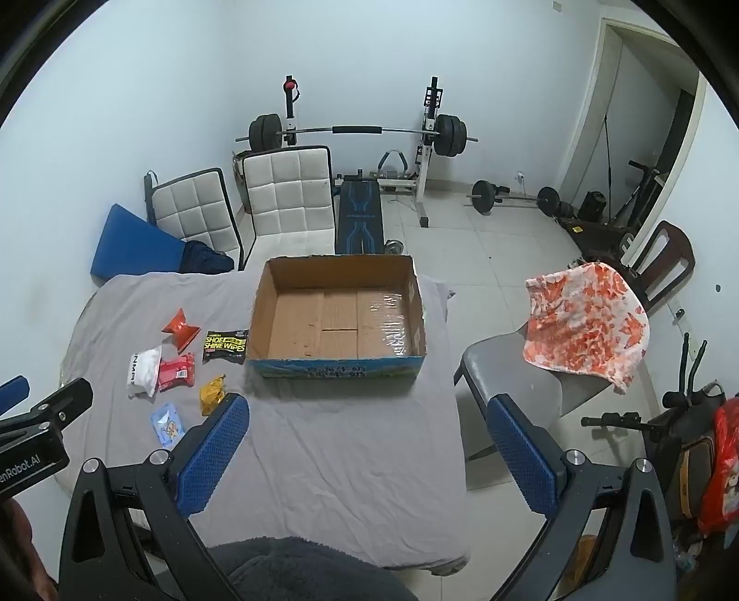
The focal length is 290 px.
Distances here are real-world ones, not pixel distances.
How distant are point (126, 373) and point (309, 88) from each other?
2084mm

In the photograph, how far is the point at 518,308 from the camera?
62.69 inches

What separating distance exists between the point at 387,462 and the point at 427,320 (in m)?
0.335

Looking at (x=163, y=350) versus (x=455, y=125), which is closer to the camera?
(x=163, y=350)

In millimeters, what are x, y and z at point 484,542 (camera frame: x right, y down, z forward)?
(493, 960, 832)

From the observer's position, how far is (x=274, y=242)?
1.261 metres

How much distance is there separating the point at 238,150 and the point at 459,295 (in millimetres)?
1929

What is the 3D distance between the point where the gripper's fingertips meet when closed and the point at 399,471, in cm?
42.1

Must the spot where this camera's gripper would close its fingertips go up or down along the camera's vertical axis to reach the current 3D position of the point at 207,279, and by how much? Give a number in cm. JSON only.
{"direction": "up", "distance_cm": 13.6}

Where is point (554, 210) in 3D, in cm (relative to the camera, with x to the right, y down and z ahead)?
(180.6, -99.0, 217.3)

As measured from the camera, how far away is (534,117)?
5.490ft

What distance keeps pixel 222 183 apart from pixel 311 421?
105.2 centimetres

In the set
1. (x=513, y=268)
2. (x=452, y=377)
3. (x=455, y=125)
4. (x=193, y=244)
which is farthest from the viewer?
(x=513, y=268)

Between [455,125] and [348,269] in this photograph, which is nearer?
[348,269]

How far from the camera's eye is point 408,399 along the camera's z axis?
0.547 metres

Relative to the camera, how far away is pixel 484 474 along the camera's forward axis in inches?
40.19

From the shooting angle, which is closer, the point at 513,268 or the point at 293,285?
the point at 293,285

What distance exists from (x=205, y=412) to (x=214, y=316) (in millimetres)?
253

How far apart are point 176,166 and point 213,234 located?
0.499m

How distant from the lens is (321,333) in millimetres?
628

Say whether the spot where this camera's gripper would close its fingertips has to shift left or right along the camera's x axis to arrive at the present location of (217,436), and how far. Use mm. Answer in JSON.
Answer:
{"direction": "left", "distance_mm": 55}

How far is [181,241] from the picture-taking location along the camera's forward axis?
41.91 inches

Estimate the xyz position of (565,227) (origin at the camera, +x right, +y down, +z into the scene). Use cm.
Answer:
(189.8, -82.2, 215.0)

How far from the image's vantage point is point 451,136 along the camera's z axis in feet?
5.055

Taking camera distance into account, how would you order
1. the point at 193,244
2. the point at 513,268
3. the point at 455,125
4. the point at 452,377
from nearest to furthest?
the point at 452,377, the point at 193,244, the point at 455,125, the point at 513,268

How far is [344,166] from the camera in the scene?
82.93 inches

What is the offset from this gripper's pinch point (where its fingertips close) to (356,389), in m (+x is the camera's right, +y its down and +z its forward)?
(-0.021, 0.116, 0.428)
